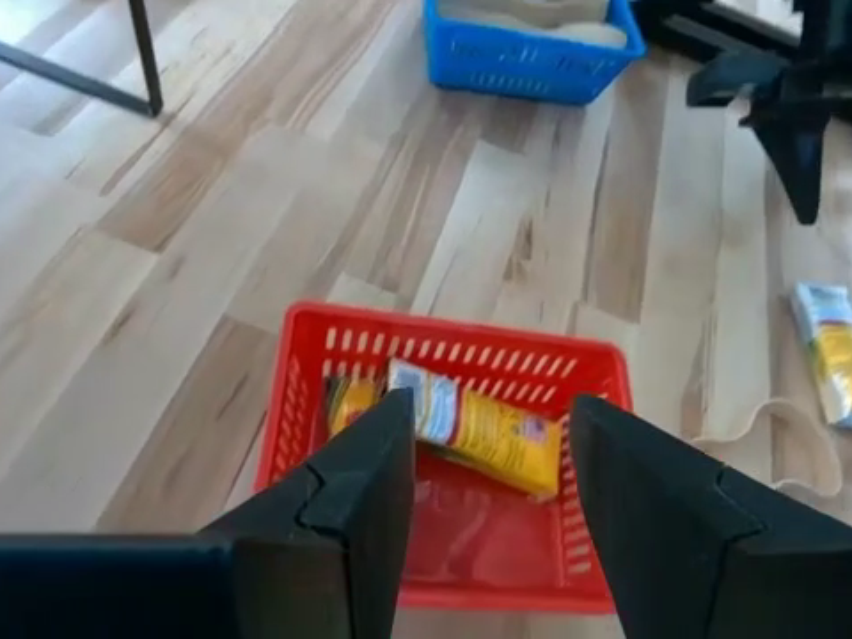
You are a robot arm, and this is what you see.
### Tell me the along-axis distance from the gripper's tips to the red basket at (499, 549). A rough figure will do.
approx. 12 cm

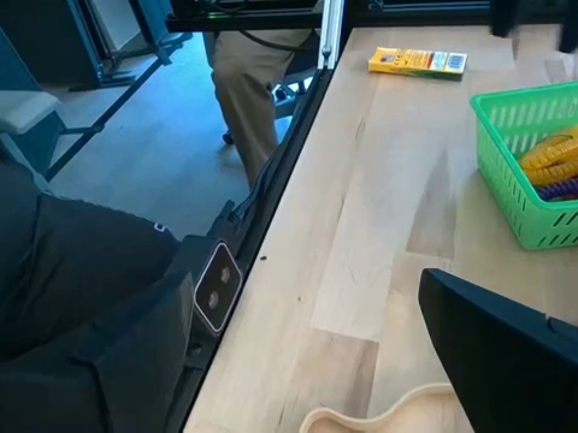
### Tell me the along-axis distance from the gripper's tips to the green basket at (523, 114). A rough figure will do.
approx. 20 cm

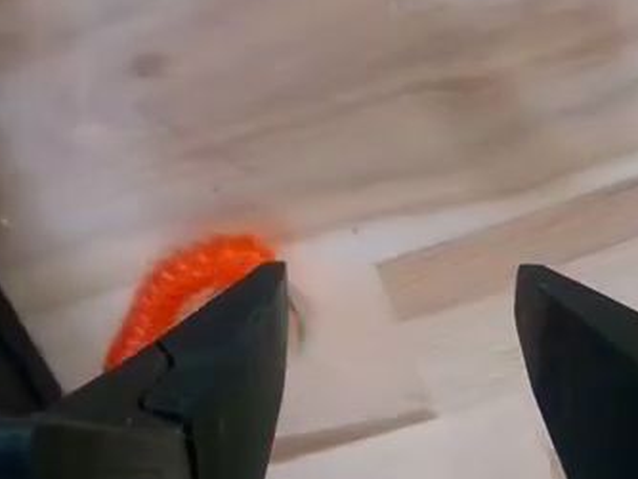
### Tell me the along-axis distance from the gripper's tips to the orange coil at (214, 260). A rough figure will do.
approx. 2 cm

